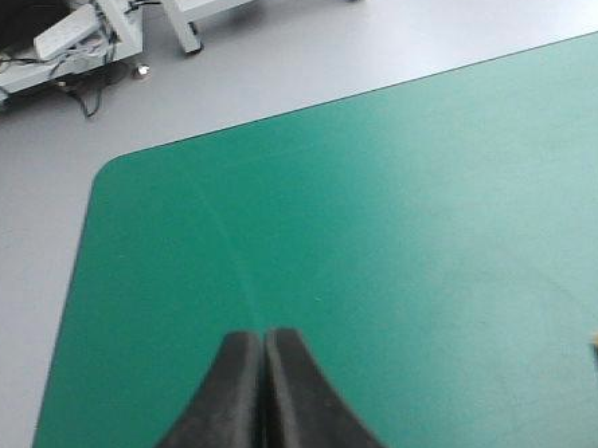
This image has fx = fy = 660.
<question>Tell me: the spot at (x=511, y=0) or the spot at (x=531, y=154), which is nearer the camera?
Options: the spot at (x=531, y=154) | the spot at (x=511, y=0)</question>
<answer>the spot at (x=531, y=154)</answer>
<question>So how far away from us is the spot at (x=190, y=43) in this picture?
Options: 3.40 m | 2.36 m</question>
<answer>2.36 m</answer>
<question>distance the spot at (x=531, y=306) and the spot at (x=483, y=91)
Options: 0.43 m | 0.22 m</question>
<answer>0.22 m</answer>
